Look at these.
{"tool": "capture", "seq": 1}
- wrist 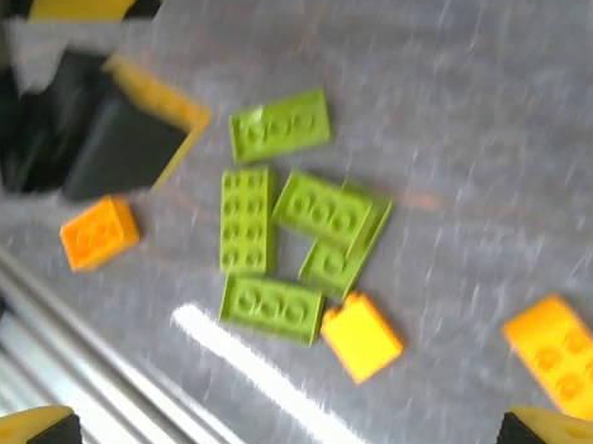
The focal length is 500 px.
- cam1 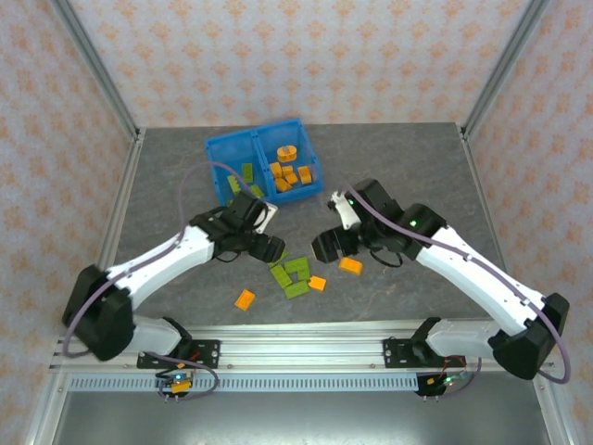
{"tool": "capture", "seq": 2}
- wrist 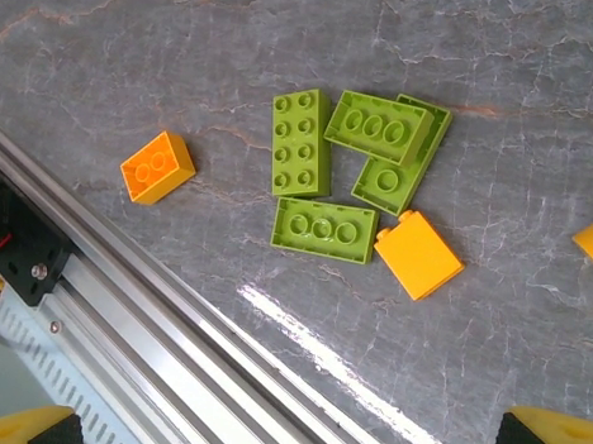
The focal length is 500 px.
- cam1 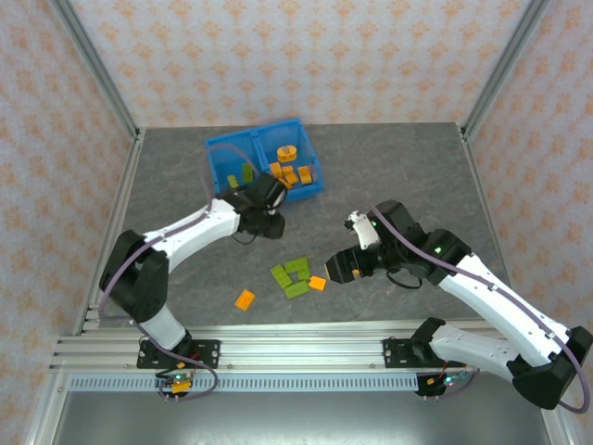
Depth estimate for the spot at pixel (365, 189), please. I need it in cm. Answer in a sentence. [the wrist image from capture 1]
It's roughly 30.0 cm from the lens.

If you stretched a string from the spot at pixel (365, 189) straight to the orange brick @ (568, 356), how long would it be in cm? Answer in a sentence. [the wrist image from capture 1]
They're about 13.8 cm apart.

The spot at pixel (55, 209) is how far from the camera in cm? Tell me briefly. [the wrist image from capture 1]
Around 38.4 cm.

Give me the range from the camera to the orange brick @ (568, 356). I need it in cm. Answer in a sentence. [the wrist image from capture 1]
I'd estimate 24.2 cm.

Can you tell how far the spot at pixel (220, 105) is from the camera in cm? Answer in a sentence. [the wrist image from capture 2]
I'd say 35.9 cm.

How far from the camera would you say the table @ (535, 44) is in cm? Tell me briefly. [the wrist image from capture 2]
Close to 26.9 cm.

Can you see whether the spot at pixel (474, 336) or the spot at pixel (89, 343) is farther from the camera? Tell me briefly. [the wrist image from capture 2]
the spot at pixel (89, 343)

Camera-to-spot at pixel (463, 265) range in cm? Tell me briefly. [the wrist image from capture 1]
Close to 28.1 cm.

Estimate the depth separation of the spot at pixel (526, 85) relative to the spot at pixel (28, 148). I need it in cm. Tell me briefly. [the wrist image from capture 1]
Something like 10.9 cm.

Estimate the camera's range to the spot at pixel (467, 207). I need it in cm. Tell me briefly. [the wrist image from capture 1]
Roughly 28.3 cm.

